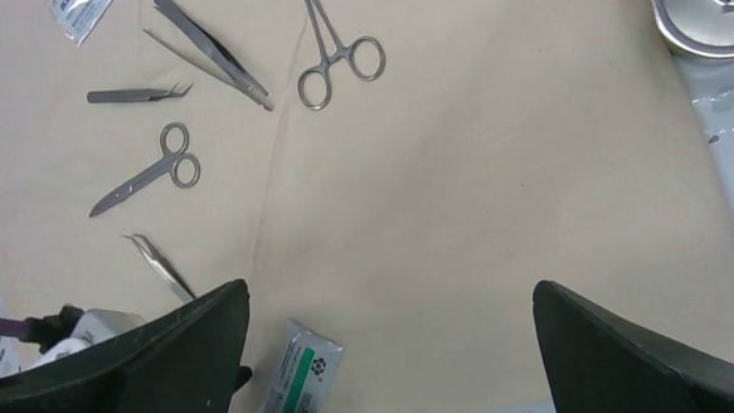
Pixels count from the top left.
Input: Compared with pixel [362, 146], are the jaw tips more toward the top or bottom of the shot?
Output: Bottom.
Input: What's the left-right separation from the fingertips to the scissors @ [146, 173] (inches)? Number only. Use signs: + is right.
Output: -8.0
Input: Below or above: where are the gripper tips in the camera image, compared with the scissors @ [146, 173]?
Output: Below.
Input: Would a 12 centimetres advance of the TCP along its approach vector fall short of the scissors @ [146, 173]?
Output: Yes.
